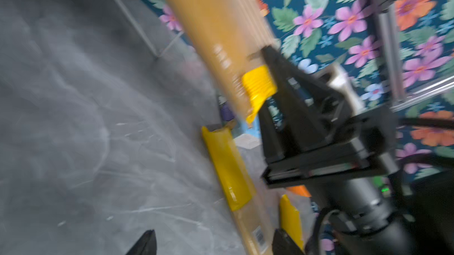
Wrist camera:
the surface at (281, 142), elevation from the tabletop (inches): 6.8
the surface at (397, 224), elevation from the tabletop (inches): 8.5
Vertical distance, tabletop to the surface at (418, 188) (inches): 9.4
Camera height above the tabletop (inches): 8.6
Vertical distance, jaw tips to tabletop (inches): 5.8
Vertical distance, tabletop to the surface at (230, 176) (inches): 0.9
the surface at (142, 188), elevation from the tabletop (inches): 0.0
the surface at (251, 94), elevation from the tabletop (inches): 7.0
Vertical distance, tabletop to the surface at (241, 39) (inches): 7.3
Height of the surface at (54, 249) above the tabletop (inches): 0.0
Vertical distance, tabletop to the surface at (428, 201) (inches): 9.5
